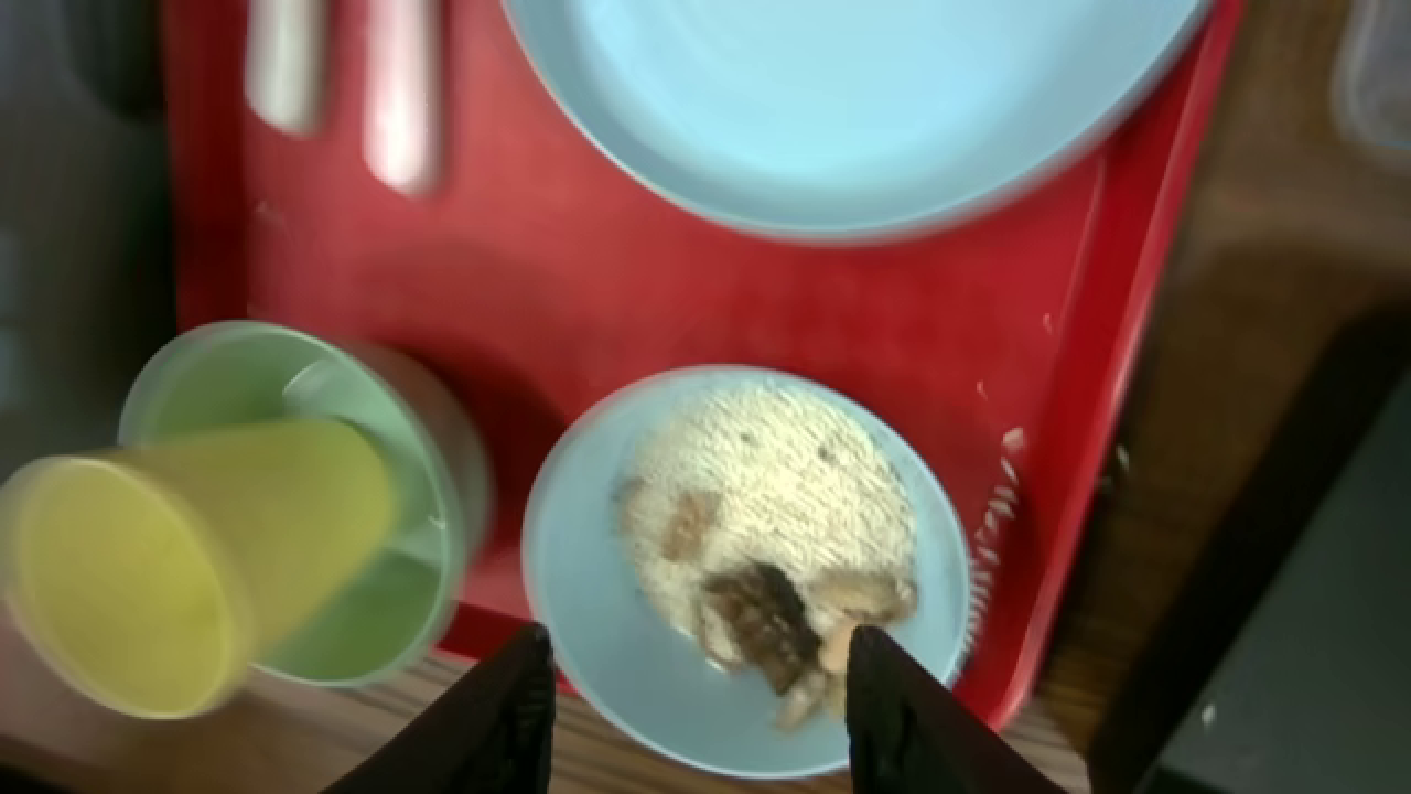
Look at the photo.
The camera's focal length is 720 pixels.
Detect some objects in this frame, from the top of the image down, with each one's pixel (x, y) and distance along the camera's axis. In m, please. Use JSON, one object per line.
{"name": "white utensil handle", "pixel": [285, 67], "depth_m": 0.229}
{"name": "light blue plate", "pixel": [805, 120], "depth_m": 0.201}
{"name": "white utensil handle", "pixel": [402, 133], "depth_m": 0.224}
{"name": "red tray", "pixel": [541, 281], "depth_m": 0.232}
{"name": "yellow cup", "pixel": [151, 581], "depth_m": 0.211}
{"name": "green cup", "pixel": [384, 620], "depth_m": 0.243}
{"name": "light blue bowl", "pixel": [647, 678], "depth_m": 0.221}

